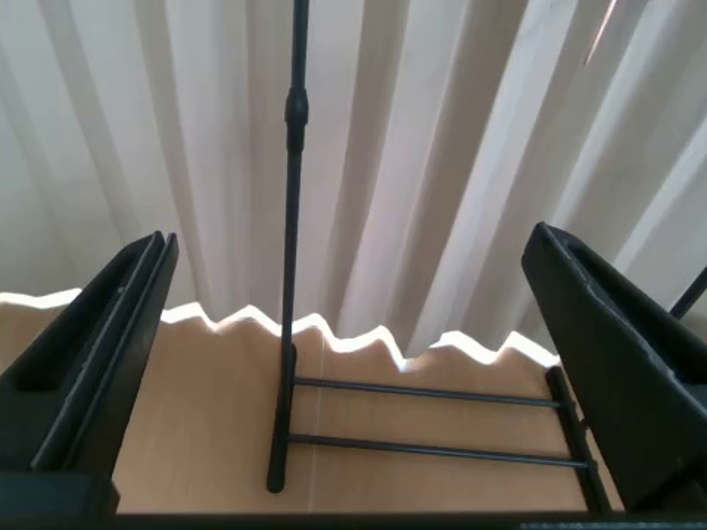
The depth of pixel (639, 252) is 1.3 m.
Pixel (366, 396) sits 1.3 m from the camera.
The camera is separated from pixel (532, 49) by 0.8 m.
As for pixel (682, 83) and pixel (494, 273), the farther away is pixel (494, 273).
Seen from the camera, pixel (648, 156) lies at a depth of 1.0 m.
Taking depth into account, pixel (682, 83) and pixel (366, 396) are 1.0 m apart.
Pixel (211, 402) is at a depth of 1.2 m.
